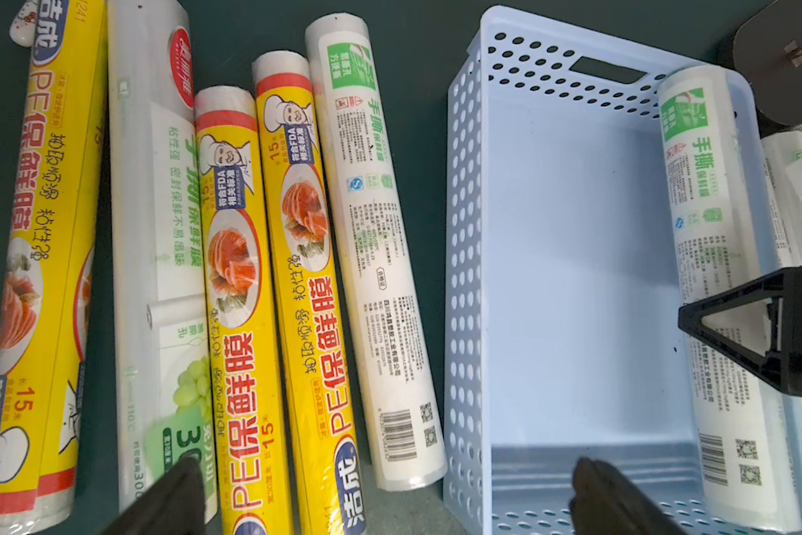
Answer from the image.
To slide the basket near column 568, row 376 away from the centre of the photo, which side of it should you push on, left or right? Answer: left
If the basket near column 568, row 376 were slid straight up to the top edge of the photo, would it still be in the right half? Answer: yes
